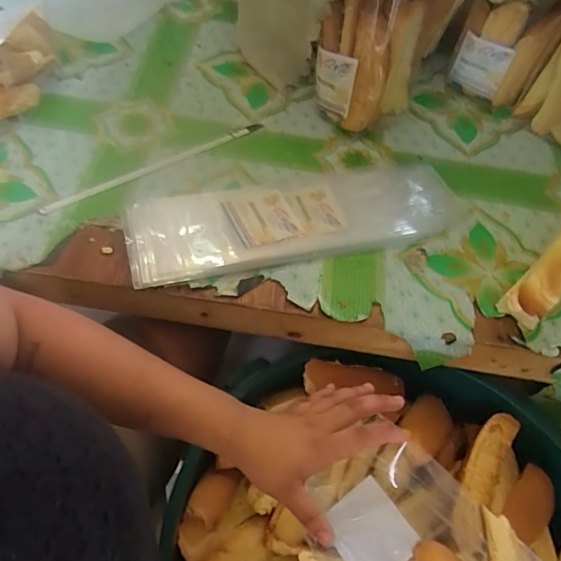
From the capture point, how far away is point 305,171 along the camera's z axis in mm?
576

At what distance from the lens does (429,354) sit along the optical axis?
49.3 centimetres

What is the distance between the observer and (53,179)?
528 mm

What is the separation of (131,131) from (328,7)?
0.915 feet

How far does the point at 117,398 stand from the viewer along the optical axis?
34.5 cm

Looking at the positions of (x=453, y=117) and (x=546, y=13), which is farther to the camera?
(x=453, y=117)

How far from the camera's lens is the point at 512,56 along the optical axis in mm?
623

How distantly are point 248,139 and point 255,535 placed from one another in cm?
46.7

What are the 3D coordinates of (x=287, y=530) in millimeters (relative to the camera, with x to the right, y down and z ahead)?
(5, 248, 466)

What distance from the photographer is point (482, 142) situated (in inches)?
25.80

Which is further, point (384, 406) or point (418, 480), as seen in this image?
point (418, 480)

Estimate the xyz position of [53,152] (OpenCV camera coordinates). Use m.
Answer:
(-0.279, -0.157, 0.552)

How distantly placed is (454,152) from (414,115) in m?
0.077

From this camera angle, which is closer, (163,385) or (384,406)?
(163,385)

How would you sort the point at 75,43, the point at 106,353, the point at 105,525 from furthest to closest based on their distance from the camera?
the point at 75,43
the point at 106,353
the point at 105,525

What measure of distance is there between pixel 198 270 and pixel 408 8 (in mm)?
365

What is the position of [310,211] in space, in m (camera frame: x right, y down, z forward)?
(0.033, -0.078, 0.533)

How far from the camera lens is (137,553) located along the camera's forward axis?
21.3 centimetres

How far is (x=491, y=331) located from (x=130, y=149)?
18.23 inches

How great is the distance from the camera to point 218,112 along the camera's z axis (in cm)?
63.4

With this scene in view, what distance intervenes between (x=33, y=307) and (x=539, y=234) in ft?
1.774

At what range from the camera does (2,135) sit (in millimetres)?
548

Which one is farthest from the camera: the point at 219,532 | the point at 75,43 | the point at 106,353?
the point at 75,43
